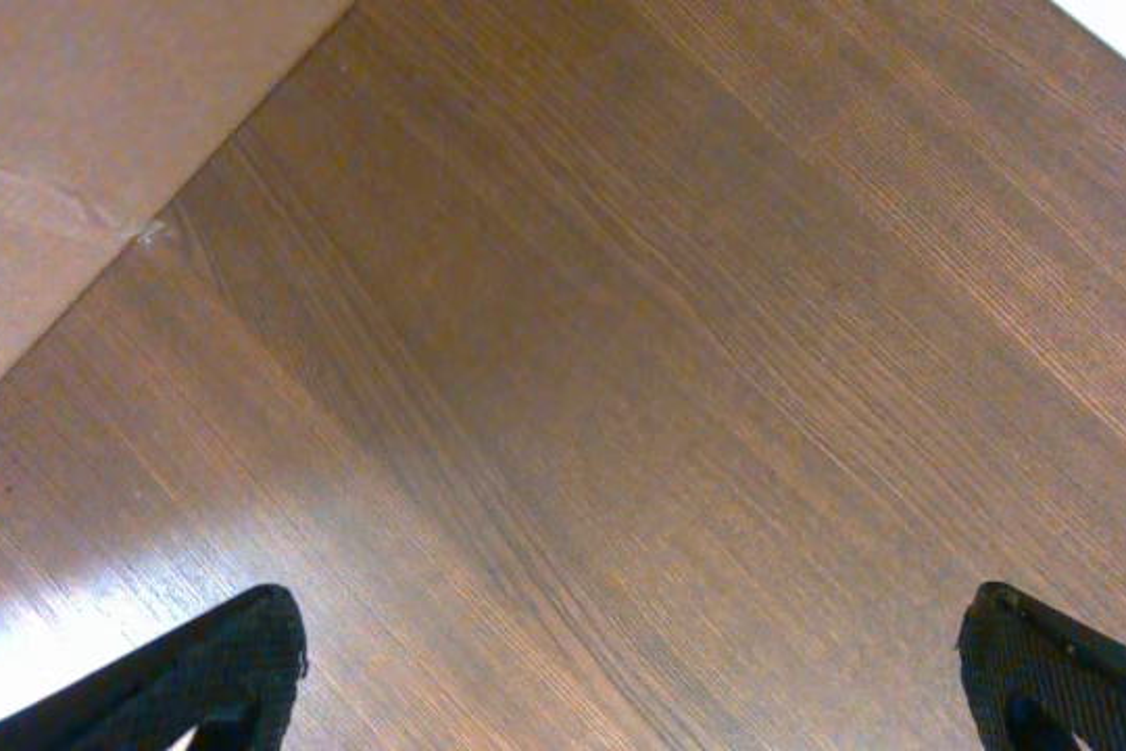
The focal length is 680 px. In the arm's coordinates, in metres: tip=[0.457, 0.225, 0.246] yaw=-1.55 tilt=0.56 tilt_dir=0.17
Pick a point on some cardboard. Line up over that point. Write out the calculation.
Cardboard: pixel (117, 82)
Spot straight below the gripper: (682, 489)
Error right in the picture ≈ -0.278 m
Error up in the picture ≈ 0.197 m
Picture right, in the arm's axes = (cos(yaw), sin(yaw)) = (cos(-1.55), sin(-1.55)) = (0.021, -1.000)
Picture up, in the arm's axes = (-sin(yaw), cos(yaw)) = (1.000, 0.021)
Move = error right * picture right + error up * picture up = -0.278 * (0.021, -1.000) + 0.197 * (1.000, 0.021) = (0.191, 0.282) m
New position = tip + move = (0.457, 0.225) + (0.191, 0.282) = (0.648, 0.507) m
Distance to move = sqrt(0.191^2 + 0.282^2) = 0.341 m
Lined up before the move (within 0.02 m)? 0.341 >= 0.02, so no
